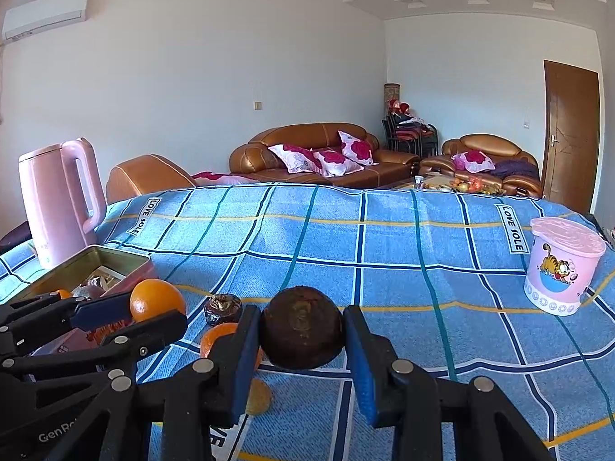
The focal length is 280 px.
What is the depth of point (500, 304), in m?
0.234
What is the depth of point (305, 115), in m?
3.074
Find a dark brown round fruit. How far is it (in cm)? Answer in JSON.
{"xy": [302, 327], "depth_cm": 11.0}
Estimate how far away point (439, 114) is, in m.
3.504
